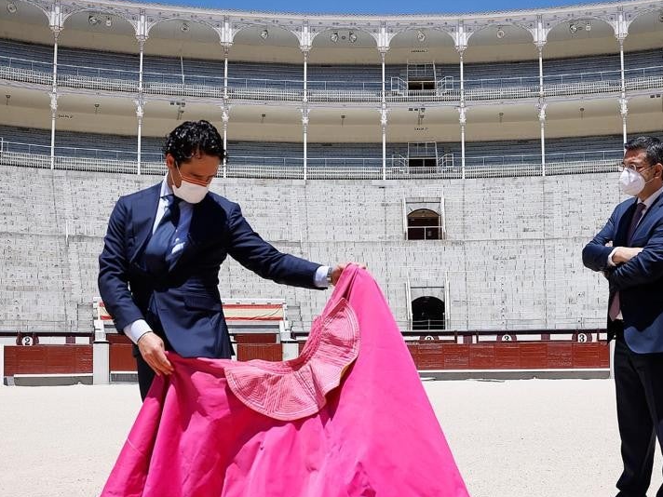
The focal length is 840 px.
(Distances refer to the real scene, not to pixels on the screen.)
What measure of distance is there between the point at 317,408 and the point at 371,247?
74.3 ft

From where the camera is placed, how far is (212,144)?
2812 mm

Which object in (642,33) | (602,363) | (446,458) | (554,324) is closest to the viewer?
(446,458)

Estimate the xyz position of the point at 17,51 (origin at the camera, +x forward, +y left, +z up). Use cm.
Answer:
(2977, 1064, 668)

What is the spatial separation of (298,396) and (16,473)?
3381 millimetres

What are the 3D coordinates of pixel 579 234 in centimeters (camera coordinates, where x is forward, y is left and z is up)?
(2484, -748, 44)

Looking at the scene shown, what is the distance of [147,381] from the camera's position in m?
2.94

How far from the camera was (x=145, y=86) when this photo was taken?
2920cm

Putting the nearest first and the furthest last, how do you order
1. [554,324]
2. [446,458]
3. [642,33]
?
[446,458] → [554,324] → [642,33]

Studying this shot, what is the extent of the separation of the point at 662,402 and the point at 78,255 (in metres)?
22.3

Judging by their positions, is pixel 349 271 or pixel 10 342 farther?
pixel 10 342

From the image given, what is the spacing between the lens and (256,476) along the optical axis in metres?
2.62

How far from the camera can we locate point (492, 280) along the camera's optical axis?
24.5 meters

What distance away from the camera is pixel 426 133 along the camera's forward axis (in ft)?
102

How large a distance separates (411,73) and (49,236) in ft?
46.8

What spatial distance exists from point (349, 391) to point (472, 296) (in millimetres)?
22029

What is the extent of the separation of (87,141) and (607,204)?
1805 cm

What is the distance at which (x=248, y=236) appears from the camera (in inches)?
124

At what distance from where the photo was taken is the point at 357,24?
29331mm

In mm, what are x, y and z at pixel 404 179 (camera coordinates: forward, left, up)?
(27507, -2408, 2272)

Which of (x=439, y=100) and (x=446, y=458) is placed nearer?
(x=446, y=458)

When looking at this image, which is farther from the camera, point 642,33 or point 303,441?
point 642,33

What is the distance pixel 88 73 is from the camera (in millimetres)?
30358
